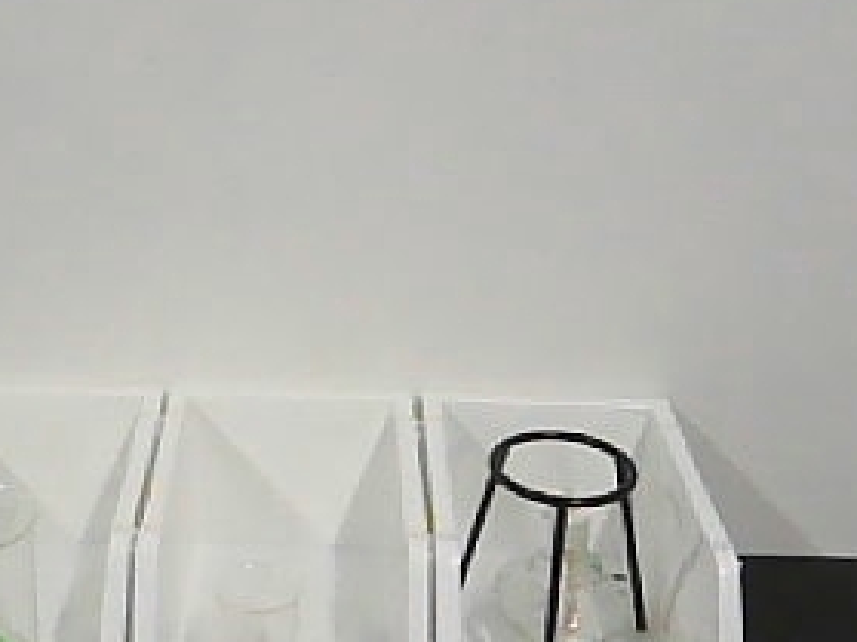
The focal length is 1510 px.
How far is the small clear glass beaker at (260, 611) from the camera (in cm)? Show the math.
Opposite edges: (219, 611), (302, 611)
Actual size ≈ 5.0 cm
Size in pixels = 302 - 219 = 83 px
Depth = focal length · actual size / size in pixels = 1510 · 5.0 / 83 = 91.0 cm
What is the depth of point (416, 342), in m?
0.941
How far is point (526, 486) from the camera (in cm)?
95.4
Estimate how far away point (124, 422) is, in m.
0.953
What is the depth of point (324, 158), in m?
0.896
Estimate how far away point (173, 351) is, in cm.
95.4
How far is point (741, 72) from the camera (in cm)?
86.9
